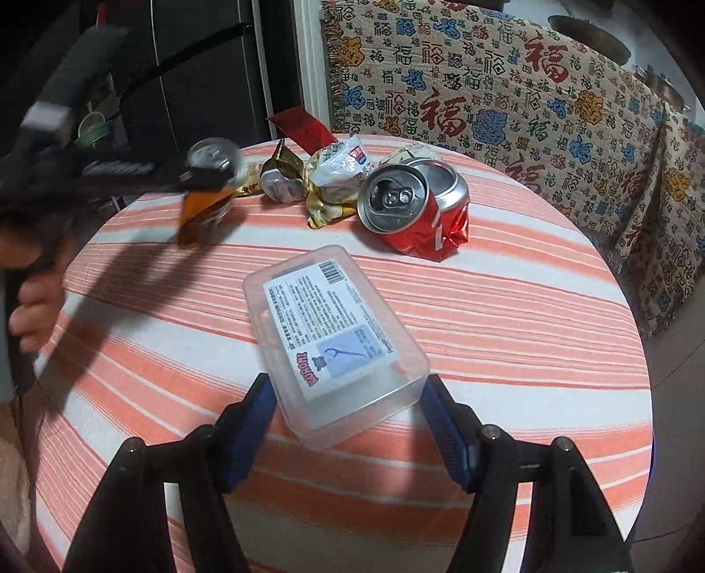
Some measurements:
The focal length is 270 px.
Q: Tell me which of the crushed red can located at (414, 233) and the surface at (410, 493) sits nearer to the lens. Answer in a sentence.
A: The closer one is the surface at (410, 493).
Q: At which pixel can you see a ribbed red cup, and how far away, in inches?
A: This image doesn't seem to have a ribbed red cup in it.
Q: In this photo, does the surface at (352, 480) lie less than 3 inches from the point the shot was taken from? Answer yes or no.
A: No.
